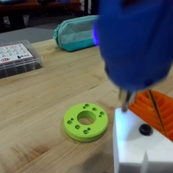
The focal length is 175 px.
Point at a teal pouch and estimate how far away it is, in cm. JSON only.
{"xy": [74, 33], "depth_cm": 57.6}
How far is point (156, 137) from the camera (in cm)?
9.4
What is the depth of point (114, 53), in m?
0.083
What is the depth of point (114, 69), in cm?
9.3
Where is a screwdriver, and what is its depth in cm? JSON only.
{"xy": [143, 43], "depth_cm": 7.4}
